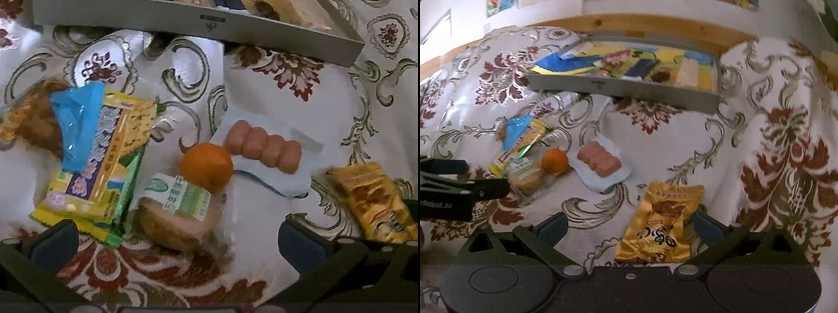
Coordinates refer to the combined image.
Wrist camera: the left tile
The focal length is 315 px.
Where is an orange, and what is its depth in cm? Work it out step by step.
Position in the image: (205, 165)
Opposite edges: (185, 153), (231, 177)
Size in the image = √((231 - 185)² + (177 - 153)²) = 52 px
Real size ≈ 3.7 cm
Depth = focal length · real size / size in the image = 315 · 3.7 / 52 = 22.4 cm
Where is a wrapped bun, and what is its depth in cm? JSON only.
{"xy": [176, 212], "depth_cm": 17.7}
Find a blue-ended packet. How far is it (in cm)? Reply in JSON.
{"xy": [75, 123], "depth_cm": 20.3}
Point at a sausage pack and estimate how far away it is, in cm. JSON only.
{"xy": [263, 144], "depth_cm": 24.9}
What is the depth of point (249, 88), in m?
0.283
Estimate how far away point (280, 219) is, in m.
0.207
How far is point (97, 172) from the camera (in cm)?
19.6
